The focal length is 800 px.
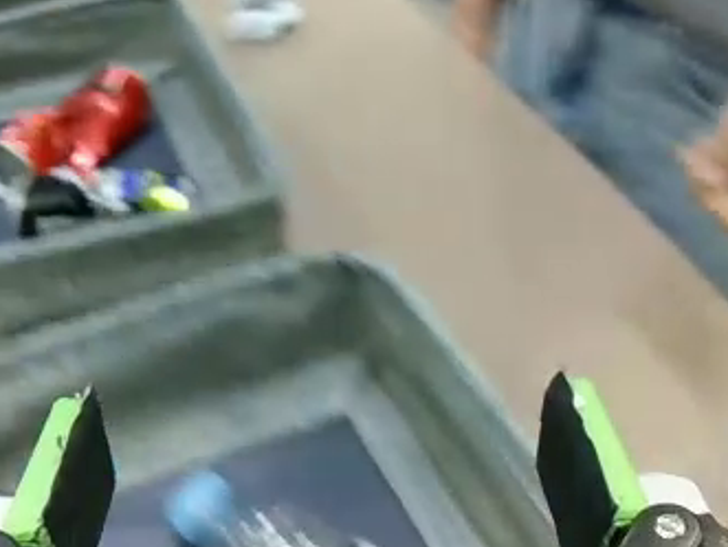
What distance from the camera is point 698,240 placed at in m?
0.65

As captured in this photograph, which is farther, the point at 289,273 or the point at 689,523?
the point at 289,273

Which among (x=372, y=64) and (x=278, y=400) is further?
(x=372, y=64)

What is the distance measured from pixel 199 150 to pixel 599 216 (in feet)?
0.95

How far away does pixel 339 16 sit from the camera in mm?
745

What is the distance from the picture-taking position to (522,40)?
677 millimetres

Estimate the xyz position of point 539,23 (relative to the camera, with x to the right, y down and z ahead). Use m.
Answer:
(0.151, -0.206, 0.645)

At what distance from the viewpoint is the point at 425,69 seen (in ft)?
2.24

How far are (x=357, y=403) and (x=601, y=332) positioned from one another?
0.16m

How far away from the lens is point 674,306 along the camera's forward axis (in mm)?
499

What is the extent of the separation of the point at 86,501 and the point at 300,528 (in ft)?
0.66

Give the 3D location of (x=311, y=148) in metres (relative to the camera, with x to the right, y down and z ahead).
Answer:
(-0.038, -0.092, 0.592)

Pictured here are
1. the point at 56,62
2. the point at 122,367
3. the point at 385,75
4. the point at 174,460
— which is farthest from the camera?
the point at 385,75

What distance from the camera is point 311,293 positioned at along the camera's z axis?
38.7 centimetres

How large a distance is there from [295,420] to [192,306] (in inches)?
3.56

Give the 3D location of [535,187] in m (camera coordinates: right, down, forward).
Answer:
(0.125, -0.060, 0.575)

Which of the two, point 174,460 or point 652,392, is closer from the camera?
point 174,460

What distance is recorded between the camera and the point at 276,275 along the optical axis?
37.1 centimetres

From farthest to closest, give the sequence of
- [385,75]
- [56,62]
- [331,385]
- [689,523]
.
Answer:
[385,75] > [56,62] > [331,385] > [689,523]

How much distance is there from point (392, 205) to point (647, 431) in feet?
0.75

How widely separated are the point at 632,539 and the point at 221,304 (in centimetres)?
28.2

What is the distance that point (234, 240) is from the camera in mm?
431

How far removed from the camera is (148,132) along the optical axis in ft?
1.91
